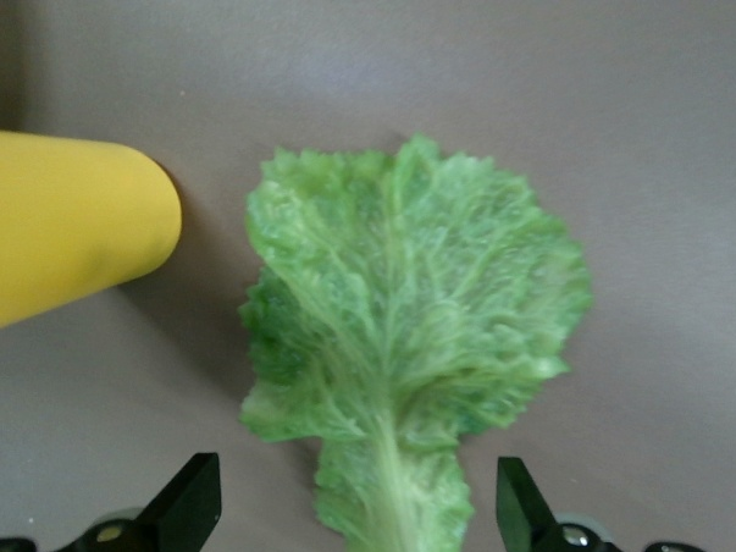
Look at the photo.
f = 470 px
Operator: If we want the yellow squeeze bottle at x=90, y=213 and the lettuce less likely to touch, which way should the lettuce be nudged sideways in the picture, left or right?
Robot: right
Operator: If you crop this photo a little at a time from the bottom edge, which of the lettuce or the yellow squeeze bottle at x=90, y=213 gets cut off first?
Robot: the lettuce
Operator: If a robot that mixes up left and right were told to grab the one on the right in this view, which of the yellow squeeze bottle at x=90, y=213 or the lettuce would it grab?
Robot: the yellow squeeze bottle
